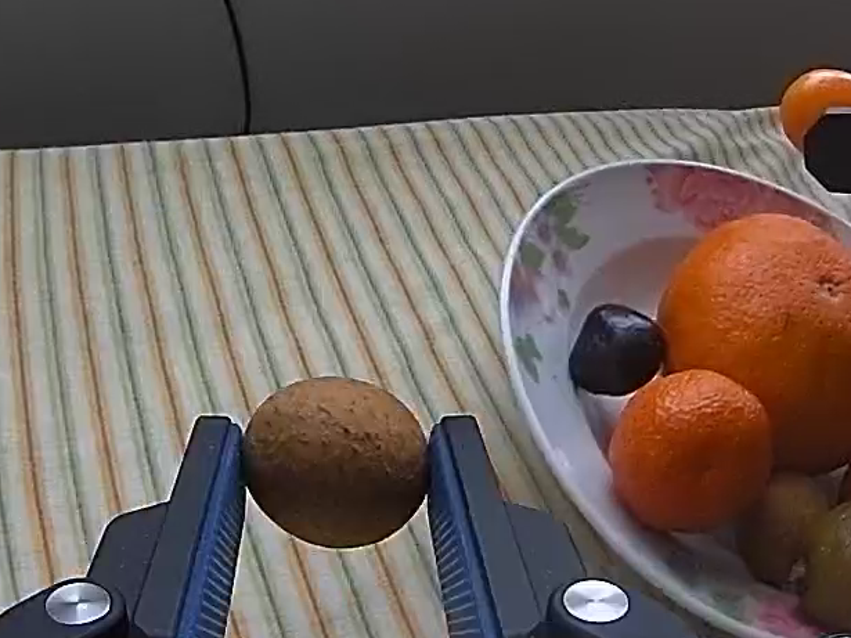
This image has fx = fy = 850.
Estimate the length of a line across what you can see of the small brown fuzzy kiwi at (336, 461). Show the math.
Physical size ≈ 2.5 cm
Edges: (336, 378), (336, 550)
Size in pixels = 550 − 378 = 172 px
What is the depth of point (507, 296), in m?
0.213
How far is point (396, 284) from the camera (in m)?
0.259
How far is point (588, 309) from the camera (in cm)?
24.0
